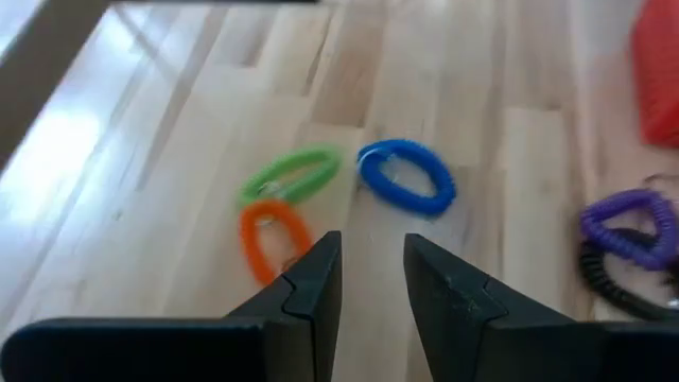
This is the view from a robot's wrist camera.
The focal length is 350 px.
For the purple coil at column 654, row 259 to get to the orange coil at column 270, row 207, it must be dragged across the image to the left.
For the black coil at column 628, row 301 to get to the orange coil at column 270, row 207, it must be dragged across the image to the left.
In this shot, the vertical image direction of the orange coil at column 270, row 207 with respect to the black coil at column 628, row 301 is up.
